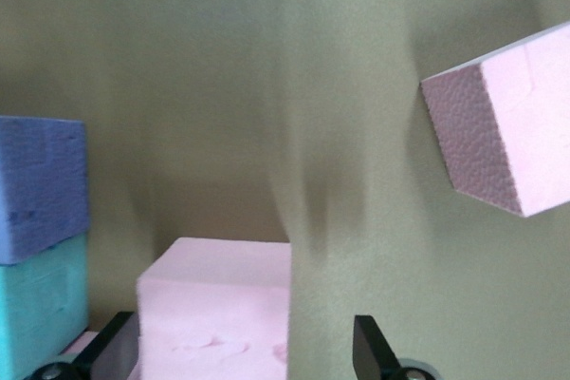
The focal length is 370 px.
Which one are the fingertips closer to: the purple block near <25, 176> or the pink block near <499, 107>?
The purple block
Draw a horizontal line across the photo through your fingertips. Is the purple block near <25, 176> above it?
Yes
